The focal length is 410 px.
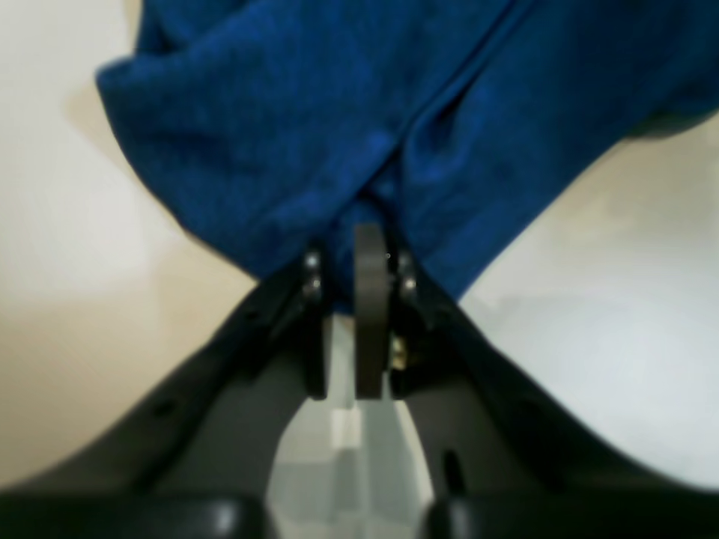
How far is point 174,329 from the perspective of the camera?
0.147m

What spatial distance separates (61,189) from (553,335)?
0.190 meters

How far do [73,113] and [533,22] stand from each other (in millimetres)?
162

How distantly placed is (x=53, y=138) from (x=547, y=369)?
202mm

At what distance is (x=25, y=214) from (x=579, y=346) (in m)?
0.212

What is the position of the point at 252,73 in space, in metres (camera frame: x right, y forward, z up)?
(-0.034, 0.129, 0.062)

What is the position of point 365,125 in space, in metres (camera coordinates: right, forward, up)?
(0.002, 0.140, 0.049)

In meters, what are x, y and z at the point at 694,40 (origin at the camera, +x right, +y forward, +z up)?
(0.110, 0.134, 0.075)

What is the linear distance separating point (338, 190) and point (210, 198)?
0.045m

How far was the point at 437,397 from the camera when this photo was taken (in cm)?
8.1

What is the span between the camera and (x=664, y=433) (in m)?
0.155

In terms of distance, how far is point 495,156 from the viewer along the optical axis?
0.139 m

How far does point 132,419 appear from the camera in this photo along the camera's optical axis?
0.059 m

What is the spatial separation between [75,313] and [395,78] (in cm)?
14.2

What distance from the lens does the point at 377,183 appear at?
0.465 feet

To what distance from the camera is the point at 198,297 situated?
0.481 feet

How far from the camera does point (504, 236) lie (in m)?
0.147

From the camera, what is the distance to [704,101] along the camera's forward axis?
5.75 inches
